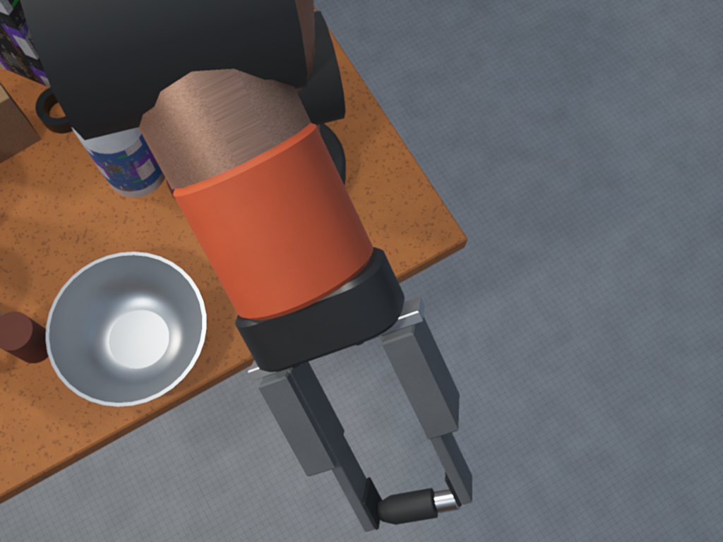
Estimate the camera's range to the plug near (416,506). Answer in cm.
42.5 cm.
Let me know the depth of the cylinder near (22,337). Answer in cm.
74.9 cm.
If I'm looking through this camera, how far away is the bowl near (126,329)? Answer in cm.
81.0 cm.
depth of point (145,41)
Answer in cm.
31.1 cm.
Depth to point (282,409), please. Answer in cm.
40.1 cm.
